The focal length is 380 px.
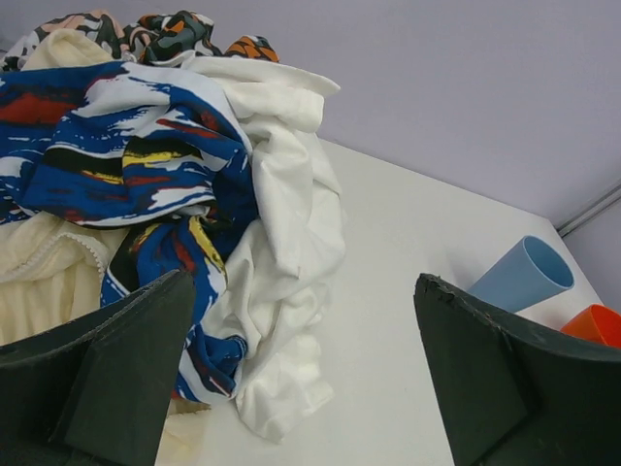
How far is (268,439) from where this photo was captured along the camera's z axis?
0.328m

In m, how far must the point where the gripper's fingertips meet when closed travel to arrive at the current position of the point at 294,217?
0.149

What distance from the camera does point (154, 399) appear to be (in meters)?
0.112

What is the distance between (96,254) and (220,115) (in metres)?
0.125

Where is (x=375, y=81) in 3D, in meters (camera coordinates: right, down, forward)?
(0.103, -0.249, 0.615)

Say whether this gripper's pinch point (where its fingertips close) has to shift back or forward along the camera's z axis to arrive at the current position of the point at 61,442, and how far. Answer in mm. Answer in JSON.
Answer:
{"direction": "back", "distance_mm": 78}

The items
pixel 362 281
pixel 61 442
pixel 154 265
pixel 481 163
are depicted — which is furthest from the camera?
pixel 481 163

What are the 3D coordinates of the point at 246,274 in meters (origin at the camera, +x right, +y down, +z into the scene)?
(-0.048, 0.029, 0.282)

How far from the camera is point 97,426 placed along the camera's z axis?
0.267ft

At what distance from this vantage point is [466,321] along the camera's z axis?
102mm

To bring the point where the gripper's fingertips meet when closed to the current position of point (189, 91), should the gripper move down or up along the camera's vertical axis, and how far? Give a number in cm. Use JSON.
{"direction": "up", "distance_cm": 11.8}

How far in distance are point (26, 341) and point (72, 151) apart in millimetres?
226

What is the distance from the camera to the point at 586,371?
0.059m

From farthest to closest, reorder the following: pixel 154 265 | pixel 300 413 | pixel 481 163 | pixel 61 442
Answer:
pixel 481 163
pixel 300 413
pixel 154 265
pixel 61 442

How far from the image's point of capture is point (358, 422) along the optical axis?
38.1 centimetres

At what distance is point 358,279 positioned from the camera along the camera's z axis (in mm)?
504

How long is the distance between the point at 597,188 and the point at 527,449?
1.012m

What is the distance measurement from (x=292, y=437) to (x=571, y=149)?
781mm

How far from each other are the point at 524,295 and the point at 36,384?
55.9cm

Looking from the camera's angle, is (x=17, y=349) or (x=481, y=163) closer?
(x=17, y=349)

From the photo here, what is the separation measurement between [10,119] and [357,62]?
0.465 meters

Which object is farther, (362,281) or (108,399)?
(362,281)

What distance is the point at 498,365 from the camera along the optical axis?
8.5 cm

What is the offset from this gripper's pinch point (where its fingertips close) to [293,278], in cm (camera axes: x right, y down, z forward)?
(-0.9, 1.3, 12.4)

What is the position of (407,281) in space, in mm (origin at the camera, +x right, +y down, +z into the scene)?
(137, 66, 548)

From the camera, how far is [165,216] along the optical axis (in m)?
0.263

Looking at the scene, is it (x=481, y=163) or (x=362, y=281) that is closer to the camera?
(x=362, y=281)
